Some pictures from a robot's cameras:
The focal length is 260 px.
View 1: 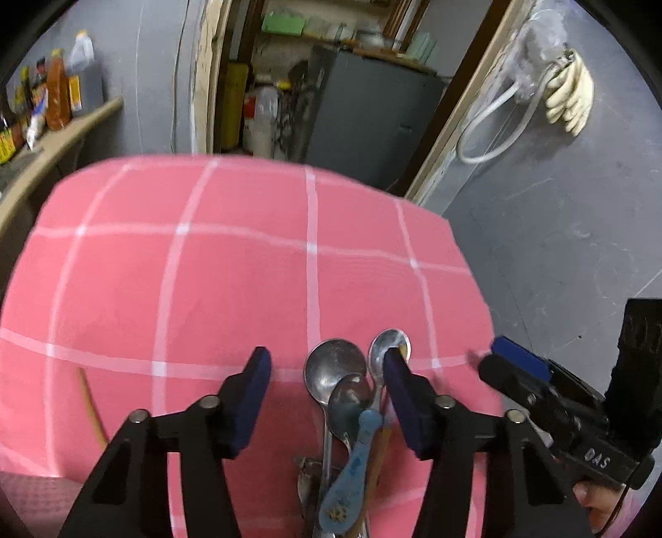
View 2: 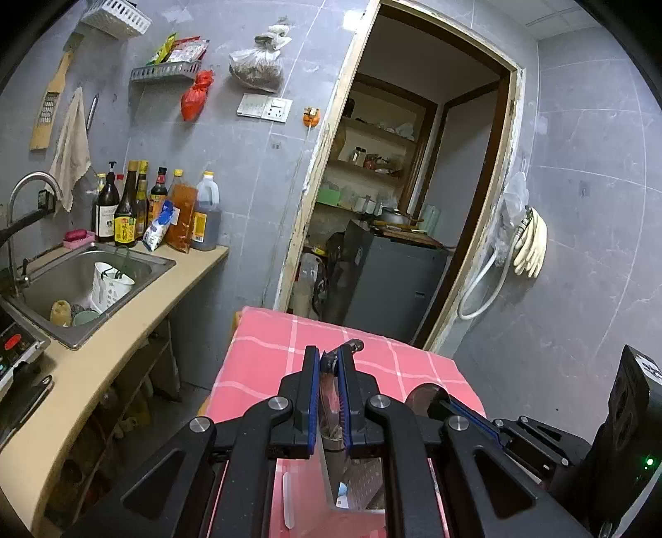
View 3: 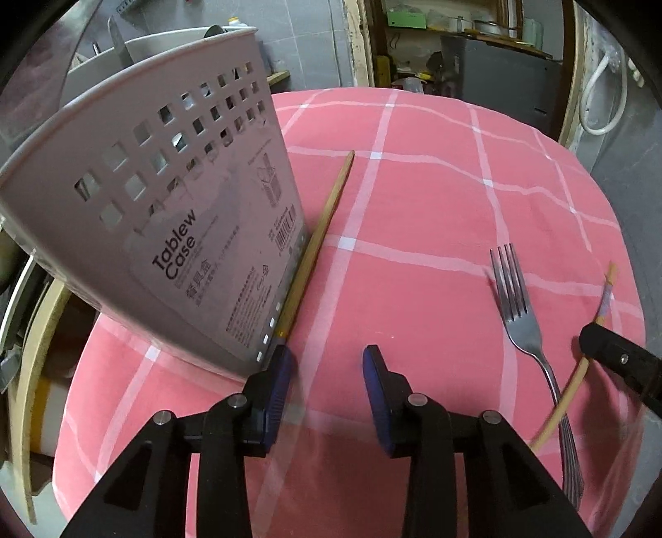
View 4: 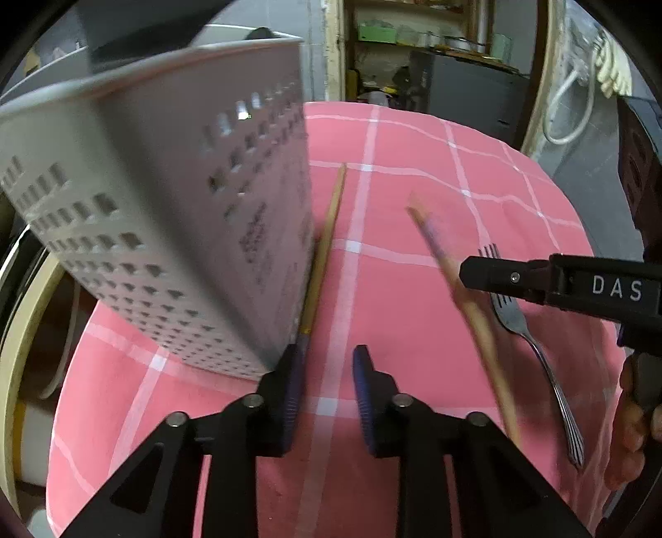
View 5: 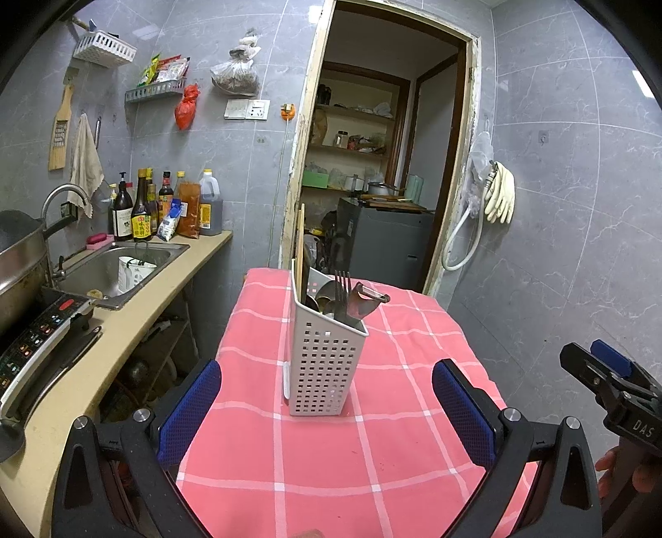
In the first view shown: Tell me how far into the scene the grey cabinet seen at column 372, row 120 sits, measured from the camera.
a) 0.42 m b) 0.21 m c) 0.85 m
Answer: c
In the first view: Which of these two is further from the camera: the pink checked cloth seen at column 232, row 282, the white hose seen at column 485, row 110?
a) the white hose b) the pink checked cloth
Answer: a
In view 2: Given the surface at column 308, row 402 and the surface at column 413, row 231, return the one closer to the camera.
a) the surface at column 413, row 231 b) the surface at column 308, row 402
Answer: b
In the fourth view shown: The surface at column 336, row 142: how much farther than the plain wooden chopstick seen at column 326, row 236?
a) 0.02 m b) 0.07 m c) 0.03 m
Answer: b
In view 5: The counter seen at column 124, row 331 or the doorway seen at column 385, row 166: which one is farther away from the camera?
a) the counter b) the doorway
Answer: b
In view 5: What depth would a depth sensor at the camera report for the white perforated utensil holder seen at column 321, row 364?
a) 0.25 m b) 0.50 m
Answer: a
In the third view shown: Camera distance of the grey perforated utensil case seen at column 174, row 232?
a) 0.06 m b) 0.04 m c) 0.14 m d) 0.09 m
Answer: a
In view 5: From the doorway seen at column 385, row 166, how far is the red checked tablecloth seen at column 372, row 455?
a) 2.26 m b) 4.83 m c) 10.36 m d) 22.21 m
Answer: a
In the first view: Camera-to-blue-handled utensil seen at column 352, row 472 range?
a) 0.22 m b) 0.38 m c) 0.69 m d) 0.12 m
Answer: d
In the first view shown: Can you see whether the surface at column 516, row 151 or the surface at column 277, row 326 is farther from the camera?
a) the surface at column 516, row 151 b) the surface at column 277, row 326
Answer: a
